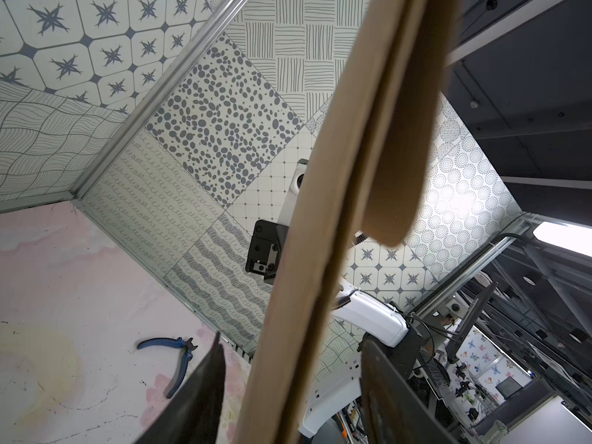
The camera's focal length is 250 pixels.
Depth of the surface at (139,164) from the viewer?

0.73 meters

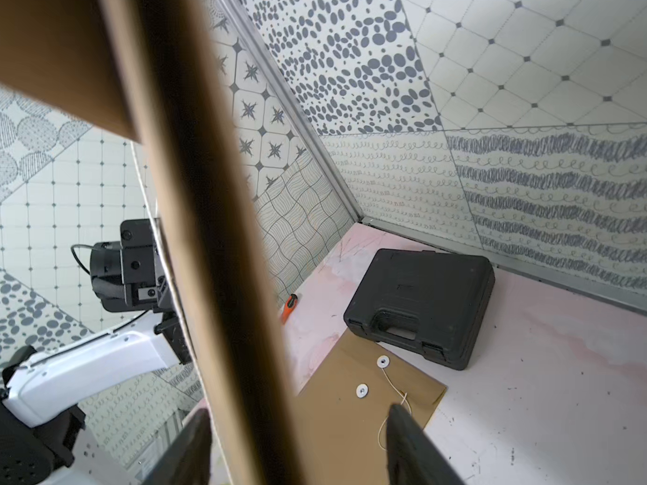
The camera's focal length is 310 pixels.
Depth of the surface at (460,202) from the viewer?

0.63 meters

